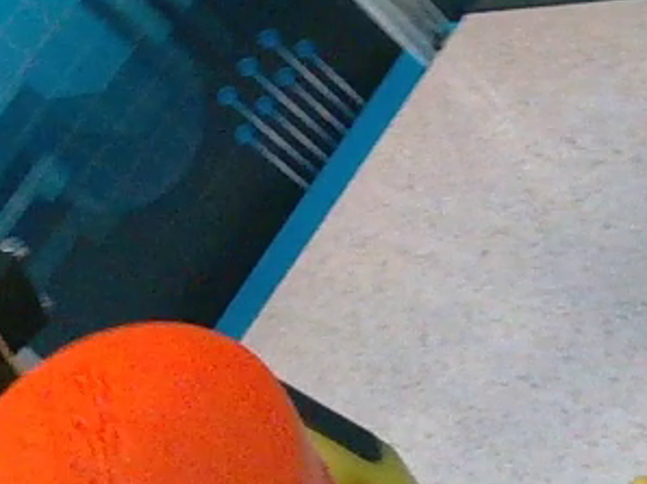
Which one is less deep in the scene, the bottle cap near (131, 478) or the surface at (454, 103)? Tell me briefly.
The bottle cap near (131, 478) is in front.
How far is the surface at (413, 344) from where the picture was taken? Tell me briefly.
The depth is 644 mm.
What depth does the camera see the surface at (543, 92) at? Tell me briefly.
712 mm or so.
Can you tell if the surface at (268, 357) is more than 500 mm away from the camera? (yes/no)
yes
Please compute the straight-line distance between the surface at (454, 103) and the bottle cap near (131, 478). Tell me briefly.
I'd say 720 mm.
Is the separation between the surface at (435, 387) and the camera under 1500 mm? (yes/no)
yes
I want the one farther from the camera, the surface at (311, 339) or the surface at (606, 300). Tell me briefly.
Looks like the surface at (311, 339).
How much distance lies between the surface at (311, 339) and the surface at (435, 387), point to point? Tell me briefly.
That's roughly 159 mm.
